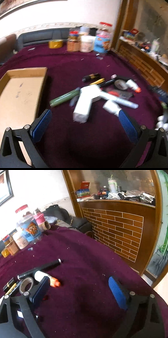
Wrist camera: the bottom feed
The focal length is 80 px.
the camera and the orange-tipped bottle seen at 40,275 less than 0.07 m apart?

No.

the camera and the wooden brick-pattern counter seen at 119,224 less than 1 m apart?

Yes.

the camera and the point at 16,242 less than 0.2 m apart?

No.

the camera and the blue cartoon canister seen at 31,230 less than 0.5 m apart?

Yes.

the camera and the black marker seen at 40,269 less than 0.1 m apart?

No.

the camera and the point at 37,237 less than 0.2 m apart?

No.

